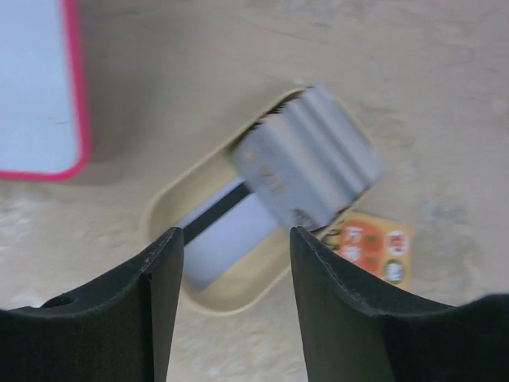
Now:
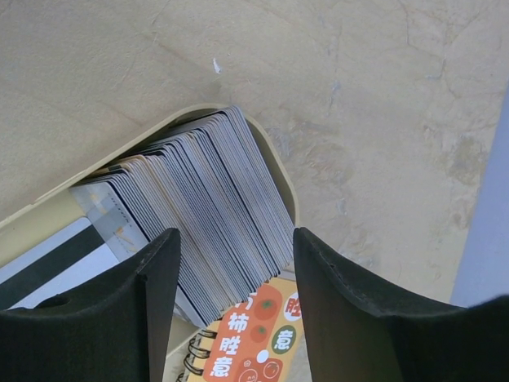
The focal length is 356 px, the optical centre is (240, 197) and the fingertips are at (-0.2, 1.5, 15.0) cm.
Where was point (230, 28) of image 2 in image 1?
[301, 57]
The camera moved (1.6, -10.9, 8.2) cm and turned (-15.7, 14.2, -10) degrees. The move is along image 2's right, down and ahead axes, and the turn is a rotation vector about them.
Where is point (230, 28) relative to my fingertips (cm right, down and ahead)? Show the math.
Same point in image 1: (301, 57)
Lens distortion: small
With the camera's turn undone = (301, 57) rotated by (15.7, -14.2, 10) degrees = (251, -60)
Shift in y = -60 - 28 = -88 px
Pixels from centre = -60 - 197 = -257 px
Depth = (focal length * move down - pixels from centre * move ahead) / shift = (356 * (-10.9) - (-257) * 8.2) / (-88) = (-3880.4 - (-2107.4)) / (-88) = -1773 / (-88) = 20.1 cm
Right of the camera ~ -0.5 cm
Down from the camera ~ -9.7 cm
From the fingertips = (right, down, depth) - fingertips = (-0.5, -9.7, 20.1) - (-0.2, 1.5, 15.0) = (-0.3, -11.2, 5.1) cm
Between the fingers? no
